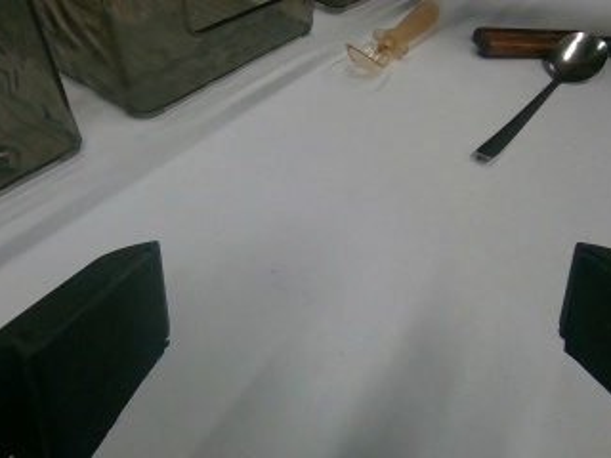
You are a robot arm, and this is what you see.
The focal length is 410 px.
Between point (424, 191) and point (495, 77), the one that lies farther from the camera is point (495, 77).
Of point (539, 166) and point (400, 365), the shallower in depth is point (400, 365).
Point (121, 361) has a depth from the camera of 0.075 m.
Relative to the camera, point (587, 256) sits at a depth of 0.074 m.
